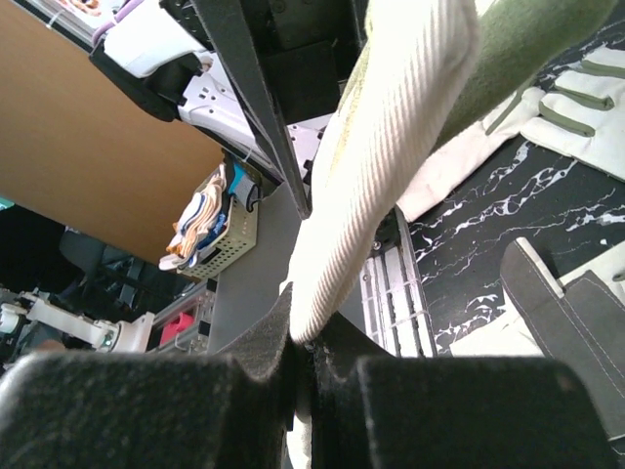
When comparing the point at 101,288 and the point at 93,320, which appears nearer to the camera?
the point at 93,320

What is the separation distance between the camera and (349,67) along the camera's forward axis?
225 millimetres

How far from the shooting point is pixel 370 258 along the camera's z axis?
0.587 m

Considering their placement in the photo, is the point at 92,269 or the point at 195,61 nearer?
the point at 195,61

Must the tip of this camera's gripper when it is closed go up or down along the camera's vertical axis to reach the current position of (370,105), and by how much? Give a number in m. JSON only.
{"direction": "up", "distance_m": 0.044}

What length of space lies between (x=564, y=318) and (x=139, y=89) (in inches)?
21.10

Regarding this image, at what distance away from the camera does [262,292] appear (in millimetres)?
762

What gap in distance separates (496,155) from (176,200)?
3.269 ft

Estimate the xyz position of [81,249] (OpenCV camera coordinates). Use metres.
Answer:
(-1.496, 0.071, 2.452)

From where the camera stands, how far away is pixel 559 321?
353 millimetres

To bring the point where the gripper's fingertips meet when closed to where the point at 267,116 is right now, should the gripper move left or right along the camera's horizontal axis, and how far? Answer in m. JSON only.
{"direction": "left", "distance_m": 0.021}

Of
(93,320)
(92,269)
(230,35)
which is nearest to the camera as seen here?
(230,35)

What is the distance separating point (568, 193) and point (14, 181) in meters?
1.443

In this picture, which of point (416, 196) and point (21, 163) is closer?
point (416, 196)

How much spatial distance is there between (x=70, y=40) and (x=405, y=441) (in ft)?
2.847

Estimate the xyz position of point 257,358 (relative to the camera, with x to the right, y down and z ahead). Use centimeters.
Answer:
(-1.1, 2.3, 7.5)

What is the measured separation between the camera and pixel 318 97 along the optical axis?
233 mm

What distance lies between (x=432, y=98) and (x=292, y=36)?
6.34 inches

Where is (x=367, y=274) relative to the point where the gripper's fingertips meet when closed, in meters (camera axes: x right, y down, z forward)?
(0.084, 0.033, 0.424)

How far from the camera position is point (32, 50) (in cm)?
87.1

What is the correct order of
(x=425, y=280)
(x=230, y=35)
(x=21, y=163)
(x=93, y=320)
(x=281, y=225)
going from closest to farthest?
1. (x=230, y=35)
2. (x=425, y=280)
3. (x=281, y=225)
4. (x=93, y=320)
5. (x=21, y=163)

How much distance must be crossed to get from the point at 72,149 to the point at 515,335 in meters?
1.193

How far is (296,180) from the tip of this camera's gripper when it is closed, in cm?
7.3

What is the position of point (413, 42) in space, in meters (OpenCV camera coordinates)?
(0.016, -0.032, 0.062)

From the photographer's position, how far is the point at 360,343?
0.085 m

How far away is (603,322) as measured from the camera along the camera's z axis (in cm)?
32.8

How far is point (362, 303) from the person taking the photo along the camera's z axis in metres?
0.555
